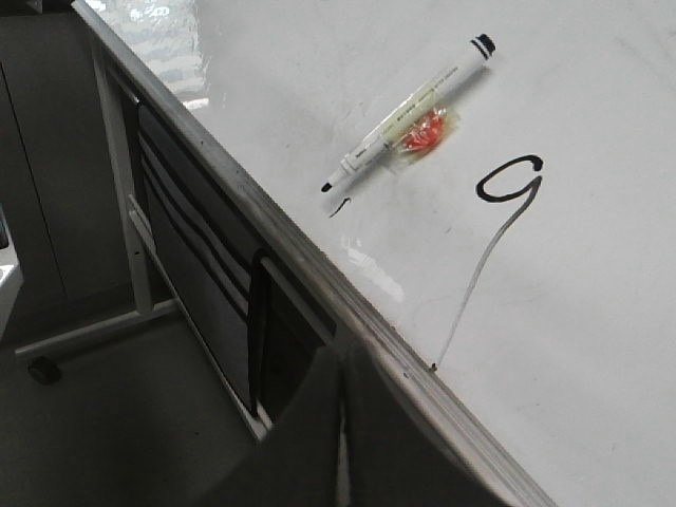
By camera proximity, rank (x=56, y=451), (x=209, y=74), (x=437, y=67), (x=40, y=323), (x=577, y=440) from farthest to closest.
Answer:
(x=40, y=323) > (x=56, y=451) > (x=209, y=74) > (x=437, y=67) > (x=577, y=440)

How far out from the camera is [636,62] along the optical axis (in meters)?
0.279

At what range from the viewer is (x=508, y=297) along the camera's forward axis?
27.2 centimetres

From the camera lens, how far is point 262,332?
577 mm

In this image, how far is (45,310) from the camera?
4.001ft

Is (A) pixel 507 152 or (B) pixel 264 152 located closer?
(A) pixel 507 152

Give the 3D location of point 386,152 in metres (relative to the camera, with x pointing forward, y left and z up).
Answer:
(0.336, -0.029, 0.058)

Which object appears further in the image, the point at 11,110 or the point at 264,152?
the point at 11,110

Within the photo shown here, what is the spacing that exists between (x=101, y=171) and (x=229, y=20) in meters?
0.657

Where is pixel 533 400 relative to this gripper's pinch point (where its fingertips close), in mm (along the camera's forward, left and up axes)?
(133, -91, -44)

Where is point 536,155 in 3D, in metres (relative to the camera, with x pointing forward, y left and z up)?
(0.291, -0.109, 0.049)

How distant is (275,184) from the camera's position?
1.309ft

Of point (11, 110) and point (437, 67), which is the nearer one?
point (437, 67)

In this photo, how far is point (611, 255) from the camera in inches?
9.96

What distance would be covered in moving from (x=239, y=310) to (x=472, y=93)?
1.250ft

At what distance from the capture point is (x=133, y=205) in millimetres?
1044

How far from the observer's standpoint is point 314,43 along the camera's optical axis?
43.4 centimetres

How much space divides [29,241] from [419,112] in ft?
3.446

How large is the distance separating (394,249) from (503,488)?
142 millimetres

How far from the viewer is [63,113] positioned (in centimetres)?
95.9

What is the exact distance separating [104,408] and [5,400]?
216mm

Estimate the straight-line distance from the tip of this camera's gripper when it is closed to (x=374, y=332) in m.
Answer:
0.187

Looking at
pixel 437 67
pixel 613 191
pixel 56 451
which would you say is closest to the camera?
pixel 613 191

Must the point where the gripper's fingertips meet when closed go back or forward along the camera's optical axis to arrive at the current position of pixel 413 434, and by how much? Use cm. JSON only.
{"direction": "back", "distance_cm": 4.1}

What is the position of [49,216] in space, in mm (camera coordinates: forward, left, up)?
(1077, 605, 55)

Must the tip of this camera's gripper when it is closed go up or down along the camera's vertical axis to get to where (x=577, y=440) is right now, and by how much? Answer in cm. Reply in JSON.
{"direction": "down", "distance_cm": 5.7}

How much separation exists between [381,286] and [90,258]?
1049 mm
